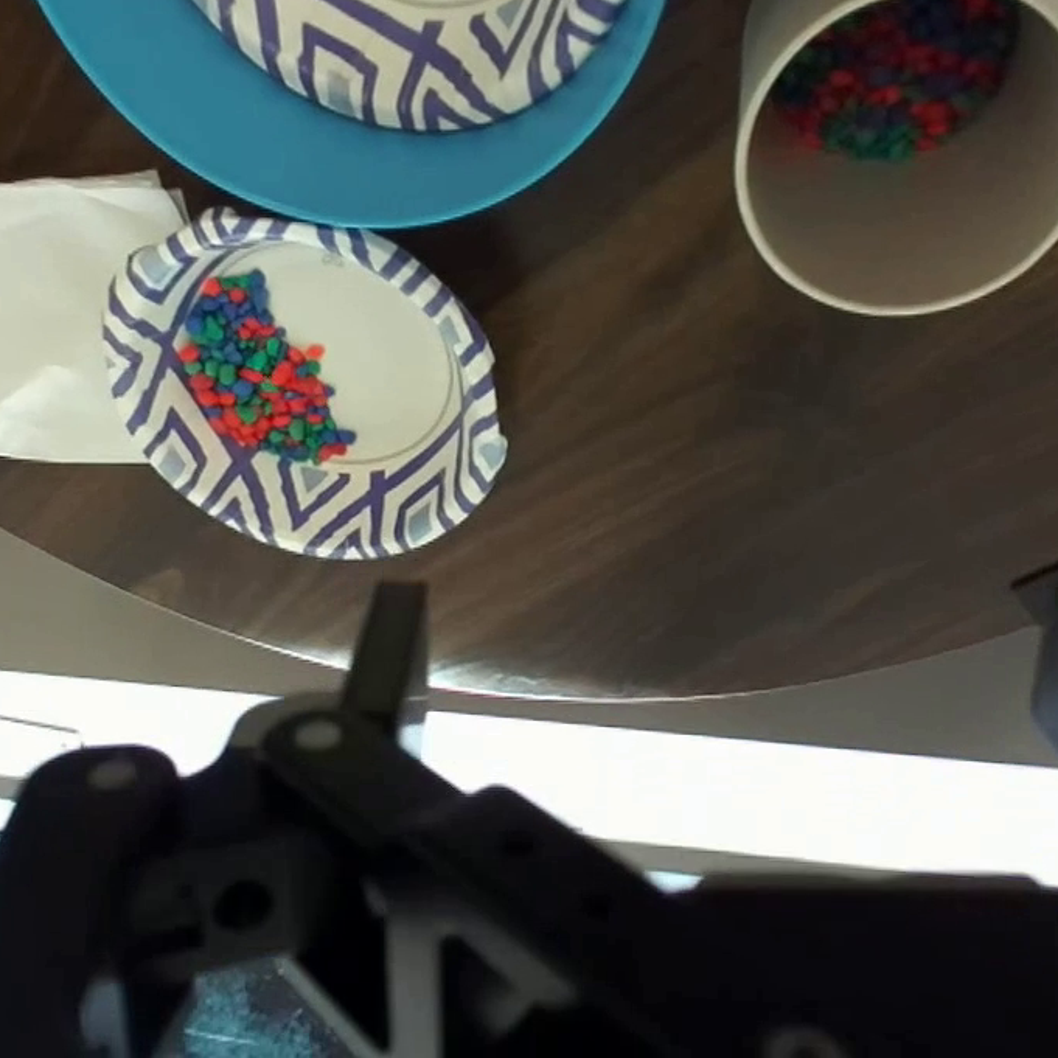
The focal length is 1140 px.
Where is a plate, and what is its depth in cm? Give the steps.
Pixel: (373, 504)
Opposite edges: (107, 356), (498, 419)
Size in pixels = √((498 − 107)² + (419 − 356)²) = 396 px
True size ≈ 14.6 cm
Depth = focal length × true size / size in pixels = 1140 × 14.6 / 396 = 42.0 cm
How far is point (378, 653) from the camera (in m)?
0.134
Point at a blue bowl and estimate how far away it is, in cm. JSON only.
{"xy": [331, 170], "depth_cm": 33.6}
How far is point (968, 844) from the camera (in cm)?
85.7
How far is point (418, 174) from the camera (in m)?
0.333
